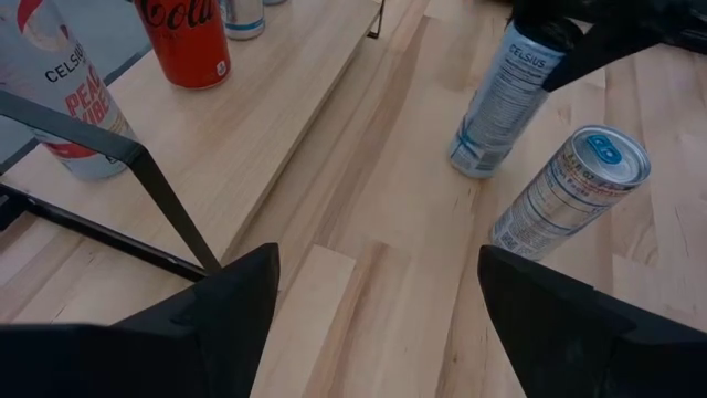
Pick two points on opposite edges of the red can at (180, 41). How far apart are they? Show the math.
Actual size ≈ 6.1 cm
Opposite edges: (154, 47), (223, 32)
Size in the image = √((223 - 154)² + (47 - 32)²) = 71 px
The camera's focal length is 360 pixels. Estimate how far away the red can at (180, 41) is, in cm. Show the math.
Distance = focal length × actual size / size in the image = 360 × 6.1 / 71 = 30.9 cm
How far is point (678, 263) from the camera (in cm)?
35.5
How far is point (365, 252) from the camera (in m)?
0.331
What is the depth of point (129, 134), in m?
0.296
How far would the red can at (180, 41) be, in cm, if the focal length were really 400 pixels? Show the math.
Distance = focal length × actual size / size in the image = 400 × 6.1 / 71 = 34.4 cm
